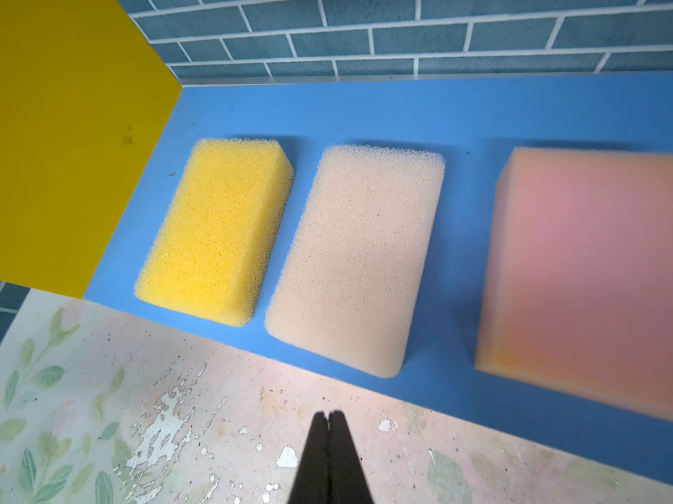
If the pink sponge @ x=602, y=313 were nudged slightly rightward in the image, would it get farther sideways from the cream sponge @ x=345, y=295?
yes
In this photo, which edge of the yellow sponge @ x=202, y=274 faces toward the pink sponge @ x=602, y=313: left or right?
right
To slide the cream sponge @ x=345, y=295 toward the yellow sponge @ x=202, y=274, which way do I push it, right or left, from the camera's view?
left
